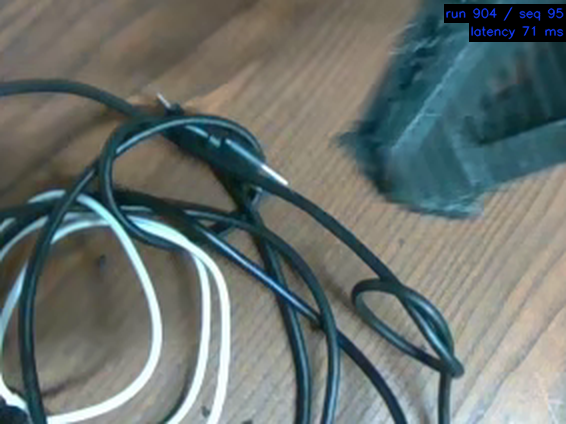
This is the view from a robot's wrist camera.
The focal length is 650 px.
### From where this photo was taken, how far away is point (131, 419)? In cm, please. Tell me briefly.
The z-distance from the camera to point (131, 419) is 24.3cm.

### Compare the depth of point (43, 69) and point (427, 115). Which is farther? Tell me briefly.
Of point (43, 69) and point (427, 115), the more remote from the camera is point (43, 69).

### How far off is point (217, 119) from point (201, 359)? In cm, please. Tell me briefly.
Between point (201, 359) and point (217, 119), the distance is 9.6cm.

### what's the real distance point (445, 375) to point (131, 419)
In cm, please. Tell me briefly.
A straight line from point (445, 375) to point (131, 419) would be 12.5cm long.

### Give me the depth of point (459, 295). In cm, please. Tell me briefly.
Along the camera's viewing axis, point (459, 295) is 28.1cm out.

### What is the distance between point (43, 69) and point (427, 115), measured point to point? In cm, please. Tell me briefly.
A string stretched from point (43, 69) to point (427, 115) would measure 20.8cm.

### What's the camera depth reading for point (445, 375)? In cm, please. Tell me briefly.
The camera sees point (445, 375) at a depth of 26.7cm.

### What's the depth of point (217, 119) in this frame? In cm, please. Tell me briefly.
The camera is separated from point (217, 119) by 27.1cm.

